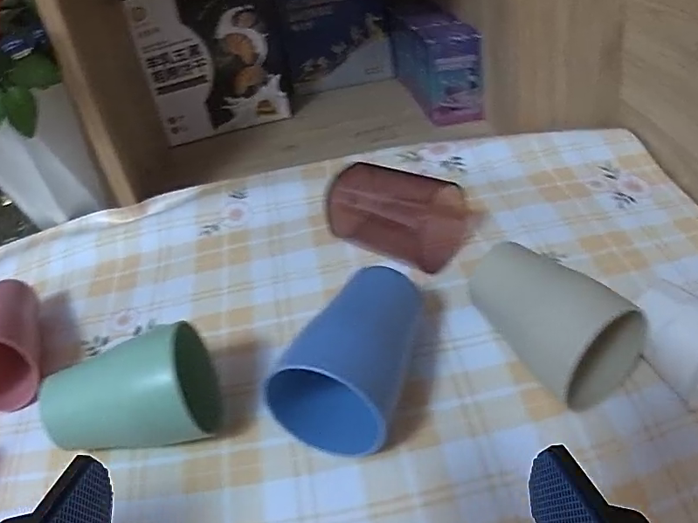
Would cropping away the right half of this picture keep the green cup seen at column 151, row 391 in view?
yes
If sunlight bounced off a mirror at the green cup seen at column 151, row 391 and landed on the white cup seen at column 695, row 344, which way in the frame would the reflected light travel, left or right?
right
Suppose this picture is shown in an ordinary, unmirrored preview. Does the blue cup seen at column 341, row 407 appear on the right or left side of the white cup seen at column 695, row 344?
left
